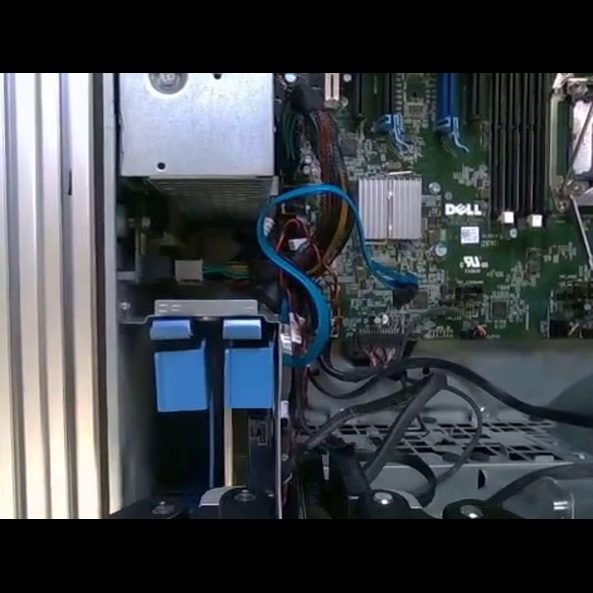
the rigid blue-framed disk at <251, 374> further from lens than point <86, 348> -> Nope.
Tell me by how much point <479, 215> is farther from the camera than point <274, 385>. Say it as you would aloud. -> Fifteen centimetres.
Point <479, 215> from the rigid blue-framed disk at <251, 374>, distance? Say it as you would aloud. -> Twenty-three centimetres.
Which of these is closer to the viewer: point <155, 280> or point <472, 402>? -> Point <155, 280>.
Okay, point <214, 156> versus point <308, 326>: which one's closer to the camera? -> Point <214, 156>.
